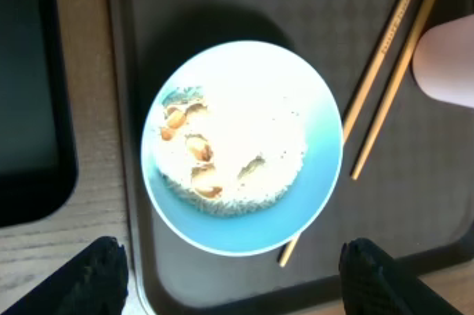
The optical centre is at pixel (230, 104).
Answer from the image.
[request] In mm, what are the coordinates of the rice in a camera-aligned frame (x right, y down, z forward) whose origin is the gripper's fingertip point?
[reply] (0, -10, 185)
